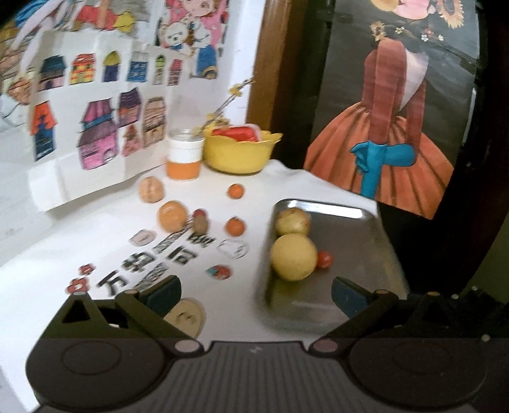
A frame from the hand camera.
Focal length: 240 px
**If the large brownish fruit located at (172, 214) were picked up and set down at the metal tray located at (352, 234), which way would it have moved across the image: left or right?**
right

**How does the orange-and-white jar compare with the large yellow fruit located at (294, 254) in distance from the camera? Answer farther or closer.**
farther

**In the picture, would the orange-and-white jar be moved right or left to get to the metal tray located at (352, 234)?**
right

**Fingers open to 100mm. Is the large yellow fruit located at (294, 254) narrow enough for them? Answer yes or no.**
yes

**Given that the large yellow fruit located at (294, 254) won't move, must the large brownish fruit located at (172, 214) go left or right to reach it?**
right

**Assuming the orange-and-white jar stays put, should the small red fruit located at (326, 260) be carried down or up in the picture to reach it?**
up

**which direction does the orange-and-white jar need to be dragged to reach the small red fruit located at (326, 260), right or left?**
right

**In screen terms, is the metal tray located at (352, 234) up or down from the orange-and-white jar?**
down

